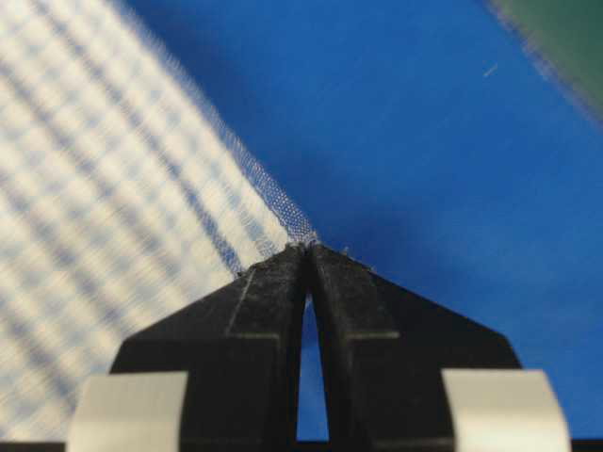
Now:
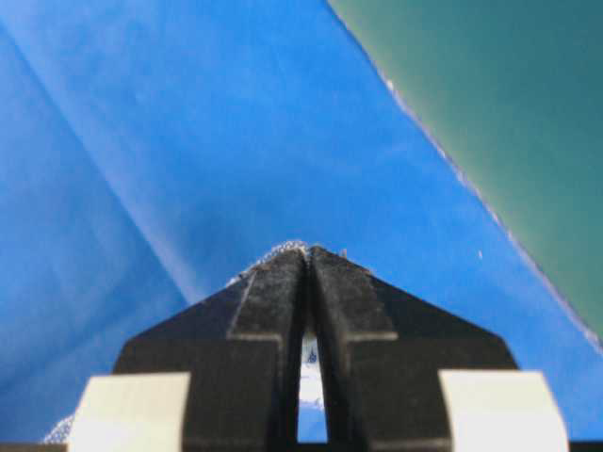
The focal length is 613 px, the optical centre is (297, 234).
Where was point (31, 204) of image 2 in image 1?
out of view
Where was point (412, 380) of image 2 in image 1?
on the gripper
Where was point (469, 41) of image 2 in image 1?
out of view
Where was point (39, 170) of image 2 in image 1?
out of view
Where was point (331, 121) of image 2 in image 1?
out of view
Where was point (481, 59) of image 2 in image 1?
out of view
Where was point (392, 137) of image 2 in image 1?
out of view
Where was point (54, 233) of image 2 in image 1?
out of view
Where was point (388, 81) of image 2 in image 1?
out of view
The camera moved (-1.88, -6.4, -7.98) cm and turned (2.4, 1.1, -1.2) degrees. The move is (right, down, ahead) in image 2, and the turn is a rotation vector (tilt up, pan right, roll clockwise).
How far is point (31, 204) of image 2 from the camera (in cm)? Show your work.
In image 1: out of view, so can't triangulate
Depth by eye ~ 32.3 cm
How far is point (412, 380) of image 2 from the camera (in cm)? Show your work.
In image 1: it moves with the camera, so can't triangulate
Depth by eye ~ 7.7 cm
